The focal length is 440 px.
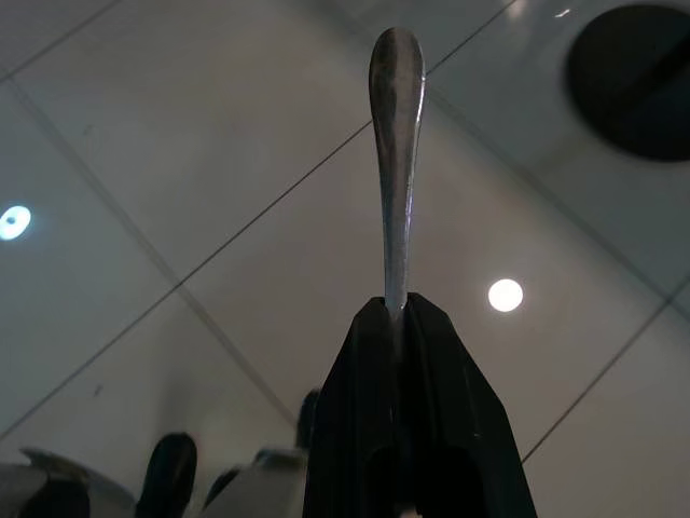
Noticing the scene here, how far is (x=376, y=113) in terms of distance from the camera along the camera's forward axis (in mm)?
106

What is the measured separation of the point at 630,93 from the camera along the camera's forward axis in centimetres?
88.6

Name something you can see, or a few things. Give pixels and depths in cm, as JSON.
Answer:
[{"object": "metal utensil handle", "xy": [396, 128], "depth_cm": 10.4}]

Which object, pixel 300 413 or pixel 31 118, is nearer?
pixel 300 413

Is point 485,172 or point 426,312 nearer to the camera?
point 426,312

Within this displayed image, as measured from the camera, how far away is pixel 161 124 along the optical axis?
2.853ft

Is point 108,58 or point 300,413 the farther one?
point 108,58

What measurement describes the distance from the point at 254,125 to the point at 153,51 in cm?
27.4

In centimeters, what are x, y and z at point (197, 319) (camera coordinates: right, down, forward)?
(-25.4, 11.6, 76.1)

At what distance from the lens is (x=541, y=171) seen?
0.87 metres

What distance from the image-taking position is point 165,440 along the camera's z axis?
0.70m

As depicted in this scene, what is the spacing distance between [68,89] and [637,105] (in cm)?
115.2

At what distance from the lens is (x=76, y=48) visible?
0.92 meters

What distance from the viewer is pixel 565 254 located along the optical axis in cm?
82.1

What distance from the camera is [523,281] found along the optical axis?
0.80 meters

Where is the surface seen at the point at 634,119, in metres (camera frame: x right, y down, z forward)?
(0.580, -0.267, 0.882)

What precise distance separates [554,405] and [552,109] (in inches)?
22.34

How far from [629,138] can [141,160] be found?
3.170 feet
